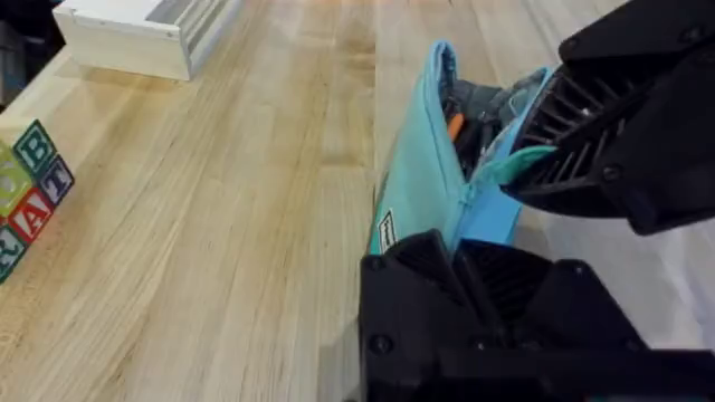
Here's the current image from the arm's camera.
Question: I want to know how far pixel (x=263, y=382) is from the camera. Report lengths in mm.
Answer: 233 mm or so.

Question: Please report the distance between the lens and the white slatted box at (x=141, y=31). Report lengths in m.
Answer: About 0.363 m from the camera.

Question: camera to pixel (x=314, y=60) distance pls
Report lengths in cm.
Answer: Close to 44.4 cm.

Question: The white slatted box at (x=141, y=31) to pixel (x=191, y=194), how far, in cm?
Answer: Approximately 16.8 cm.

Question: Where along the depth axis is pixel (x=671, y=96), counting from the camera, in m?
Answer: Approximately 0.131 m.

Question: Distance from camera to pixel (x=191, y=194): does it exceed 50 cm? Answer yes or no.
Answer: no

